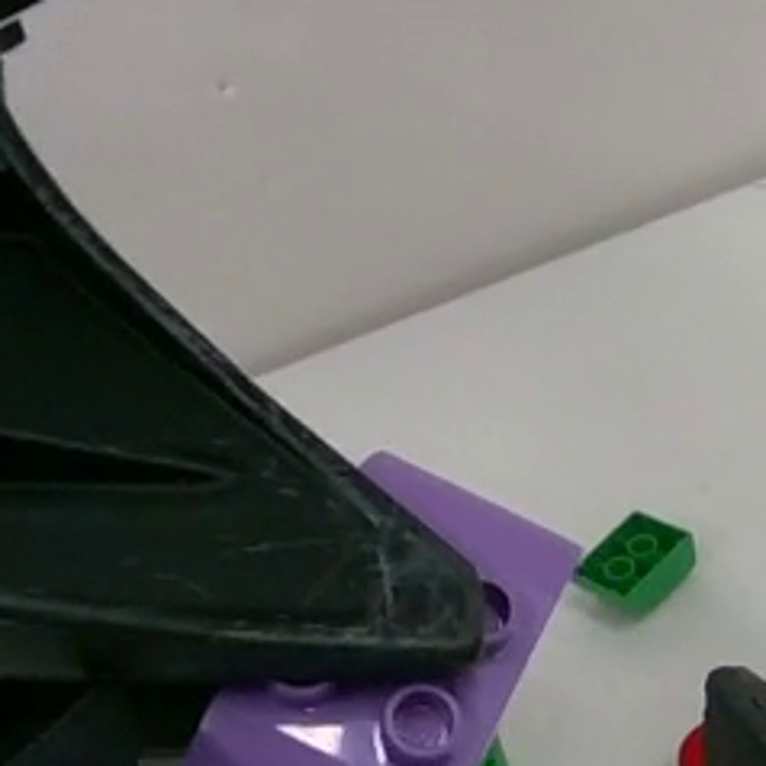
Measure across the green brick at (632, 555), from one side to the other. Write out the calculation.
True size ≈ 3.7 cm
Edge pixels: (609, 535), (672, 590)
Size in the image = √((672 - 609)² + (590 - 535)²) = 84 px
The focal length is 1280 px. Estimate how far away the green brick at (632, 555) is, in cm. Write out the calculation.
Distance from the camera = focal length × true size / size in the image = 1280 × 3.7 / 84 = 56.4 cm
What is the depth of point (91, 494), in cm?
14.9
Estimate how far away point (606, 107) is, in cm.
76.2
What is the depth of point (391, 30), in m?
0.689
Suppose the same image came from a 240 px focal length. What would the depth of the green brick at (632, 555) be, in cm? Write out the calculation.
Distance from the camera = focal length × true size / size in the image = 240 × 3.7 / 84 = 10.6 cm
